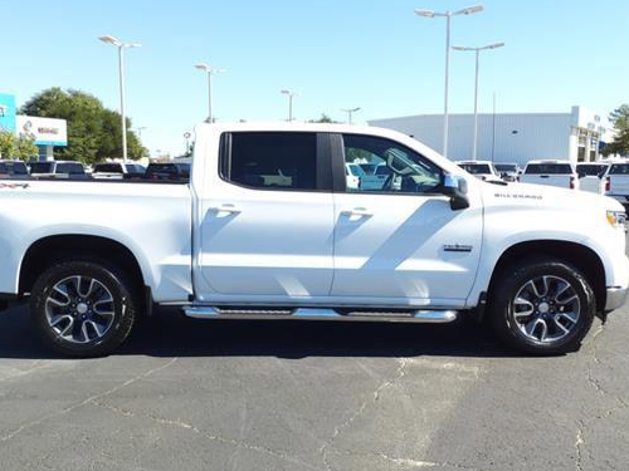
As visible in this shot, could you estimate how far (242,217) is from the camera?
17.2 ft

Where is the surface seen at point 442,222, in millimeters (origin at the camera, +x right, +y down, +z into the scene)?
(1051, -103, 5299)

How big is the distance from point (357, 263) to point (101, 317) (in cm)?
224

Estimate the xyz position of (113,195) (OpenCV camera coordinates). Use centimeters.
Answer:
(-166, -33, 525)

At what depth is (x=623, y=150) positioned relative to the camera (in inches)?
2797

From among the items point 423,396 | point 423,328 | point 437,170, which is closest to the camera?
point 423,396

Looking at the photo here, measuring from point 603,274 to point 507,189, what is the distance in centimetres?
108

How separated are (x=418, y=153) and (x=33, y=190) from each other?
3.22 m

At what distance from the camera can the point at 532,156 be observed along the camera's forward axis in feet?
225

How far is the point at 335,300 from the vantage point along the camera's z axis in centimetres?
539

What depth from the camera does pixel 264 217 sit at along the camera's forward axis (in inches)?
206

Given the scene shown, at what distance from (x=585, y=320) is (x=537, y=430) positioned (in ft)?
5.60

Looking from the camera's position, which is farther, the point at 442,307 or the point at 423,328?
the point at 423,328

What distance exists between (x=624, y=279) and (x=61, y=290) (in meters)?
4.76

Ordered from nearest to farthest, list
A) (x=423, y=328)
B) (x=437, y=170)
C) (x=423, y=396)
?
(x=423, y=396) → (x=437, y=170) → (x=423, y=328)

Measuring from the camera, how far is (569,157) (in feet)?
222

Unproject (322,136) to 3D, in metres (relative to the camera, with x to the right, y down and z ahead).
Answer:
(0.07, -0.84, 5.45)

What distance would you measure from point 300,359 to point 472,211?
189cm

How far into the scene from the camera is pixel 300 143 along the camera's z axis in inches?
214

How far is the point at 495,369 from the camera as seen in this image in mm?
5126

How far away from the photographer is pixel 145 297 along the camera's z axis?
547 centimetres

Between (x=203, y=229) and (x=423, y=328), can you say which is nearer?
(x=203, y=229)
